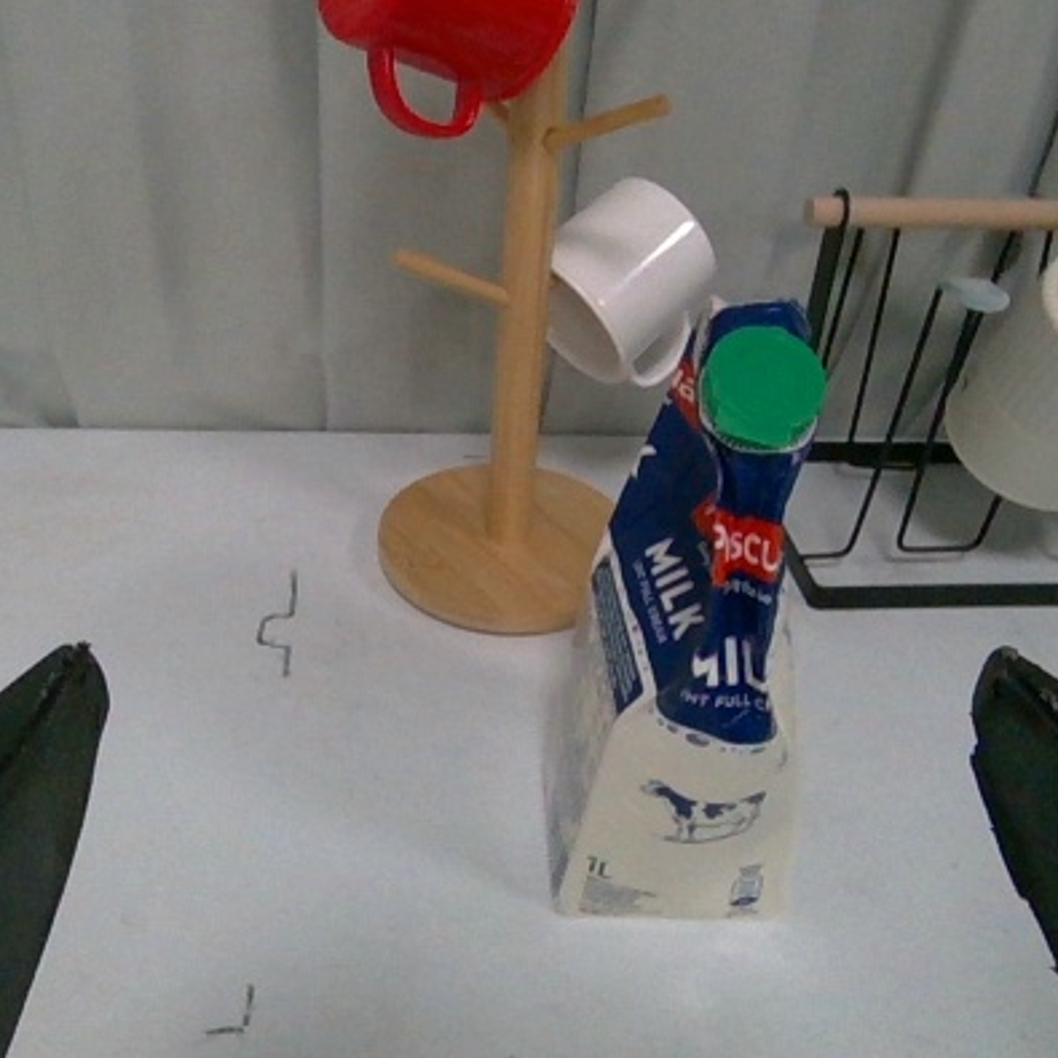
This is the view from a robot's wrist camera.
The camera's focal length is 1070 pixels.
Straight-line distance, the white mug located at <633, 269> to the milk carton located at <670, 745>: 22.4 cm.
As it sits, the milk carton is 20.9 cm tall.
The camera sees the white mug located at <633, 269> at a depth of 45.5 cm.
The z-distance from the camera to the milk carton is 29.7 cm.
